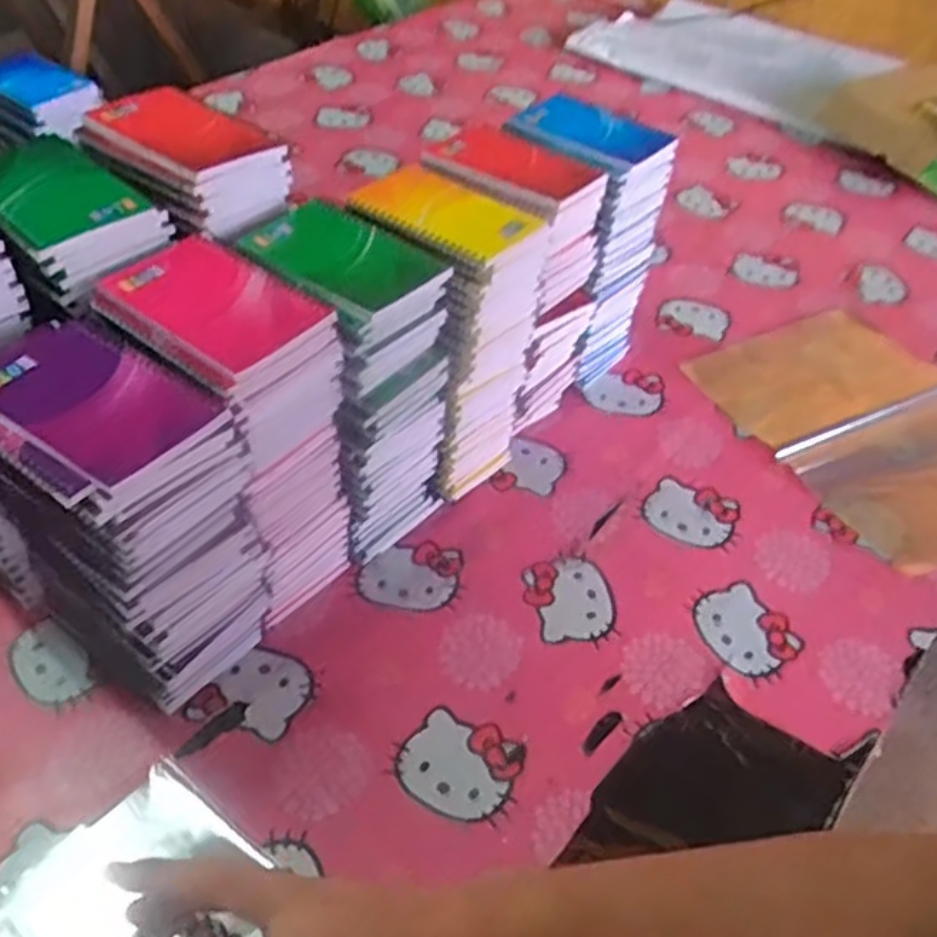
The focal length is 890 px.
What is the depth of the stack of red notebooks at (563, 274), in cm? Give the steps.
Edge pixels: (457, 130), (553, 410)
Actual span ≈ 26.5 cm
Span in pixels = sqrt((553 - 457)^2 + (410 - 130)^2) = 296 px
Distance from the camera = focal length * actual span / span in pixels = 890 * 26.5 / 296 = 79.7 cm
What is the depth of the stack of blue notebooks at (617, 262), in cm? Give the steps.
Edge pixels: (539, 100), (612, 368)
Actual span ≈ 26.9 cm
Span in pixels = sqrt((612 - 539)^2 + (368 - 100)^2) = 278 px
Distance from the camera = focal length * actual span / span in pixels = 890 * 26.9 / 278 = 86.1 cm
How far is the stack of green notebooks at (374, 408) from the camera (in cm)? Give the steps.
Edge pixels: (313, 199), (432, 514)
Actual span ≈ 26.2 cm
Span in pixels = sqrt((432 - 313)^2 + (514 - 199)^2) = 337 px
Distance from the camera = focal length * actual span / span in pixels = 890 * 26.2 / 337 = 69.2 cm
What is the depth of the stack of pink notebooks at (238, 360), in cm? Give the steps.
Edge pixels: (166, 247), (346, 568)
Actual span ≈ 26.4 cm
Span in pixels = sqrt((346 - 166)^2 + (568 - 247)^2) = 368 px
Distance from the camera = focal length * actual span / span in pixels = 890 * 26.4 / 368 = 63.8 cm
